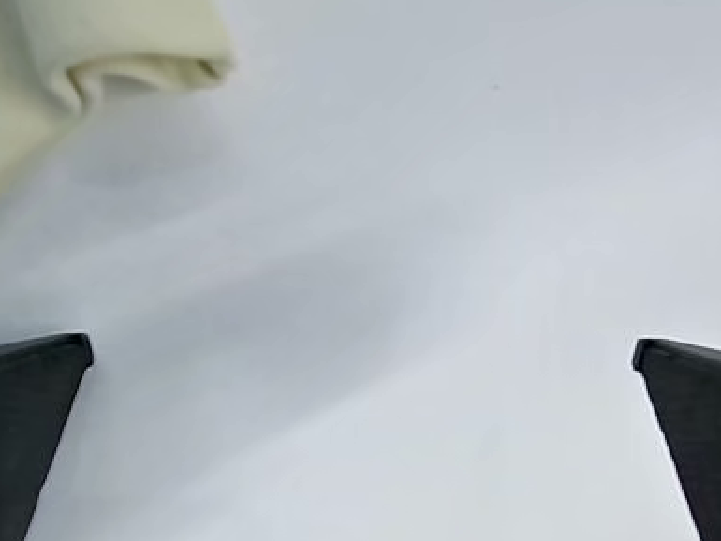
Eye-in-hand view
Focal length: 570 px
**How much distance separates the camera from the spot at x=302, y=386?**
roughly 11.2 centimeters

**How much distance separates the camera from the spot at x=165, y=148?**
roughly 10.1 centimeters

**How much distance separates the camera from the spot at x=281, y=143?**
roughly 10.9 centimeters

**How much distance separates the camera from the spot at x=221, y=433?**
roughly 10.6 centimeters

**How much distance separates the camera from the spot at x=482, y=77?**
roughly 12.8 centimeters

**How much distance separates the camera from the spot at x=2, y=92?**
roughly 9.1 centimeters

